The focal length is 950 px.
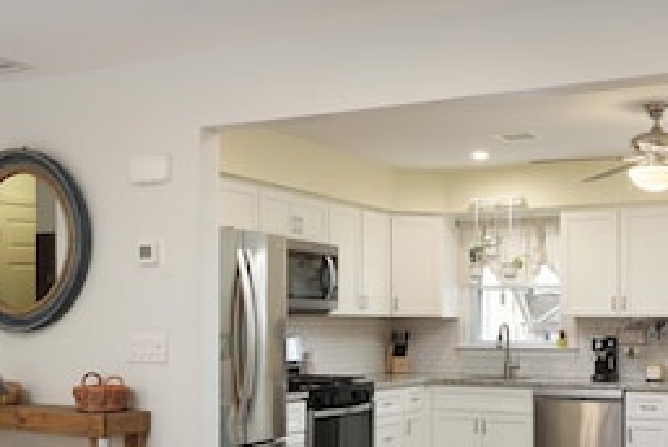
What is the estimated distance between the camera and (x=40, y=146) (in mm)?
4499

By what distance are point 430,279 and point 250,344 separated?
9.01 feet

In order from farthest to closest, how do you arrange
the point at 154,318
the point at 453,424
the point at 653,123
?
1. the point at 453,424
2. the point at 653,123
3. the point at 154,318

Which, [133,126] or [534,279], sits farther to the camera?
[534,279]

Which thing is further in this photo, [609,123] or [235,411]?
[609,123]

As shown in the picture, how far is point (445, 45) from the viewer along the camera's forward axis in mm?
3529

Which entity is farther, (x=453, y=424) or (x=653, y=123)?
(x=453, y=424)

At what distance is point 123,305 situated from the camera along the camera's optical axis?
4.20 m

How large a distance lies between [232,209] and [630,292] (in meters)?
2.78

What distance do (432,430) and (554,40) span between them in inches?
154

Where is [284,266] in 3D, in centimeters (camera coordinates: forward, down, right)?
(504, 23, -25)

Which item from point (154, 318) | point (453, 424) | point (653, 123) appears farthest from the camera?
point (453, 424)

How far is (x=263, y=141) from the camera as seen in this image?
18.5ft

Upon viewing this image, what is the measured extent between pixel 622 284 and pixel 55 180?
378 cm

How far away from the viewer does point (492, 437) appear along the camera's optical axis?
6.35 metres

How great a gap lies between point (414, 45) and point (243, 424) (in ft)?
6.43

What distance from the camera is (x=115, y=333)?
4.21 meters

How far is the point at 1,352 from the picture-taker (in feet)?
14.9

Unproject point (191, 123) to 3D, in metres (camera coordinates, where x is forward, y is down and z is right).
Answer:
(4.09, -0.40, -0.58)

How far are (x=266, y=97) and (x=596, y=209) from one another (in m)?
3.35

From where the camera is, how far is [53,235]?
4.44 metres

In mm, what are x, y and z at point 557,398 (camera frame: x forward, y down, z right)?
(6165, 1167, 1490)

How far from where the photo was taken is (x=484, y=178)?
23.1 ft
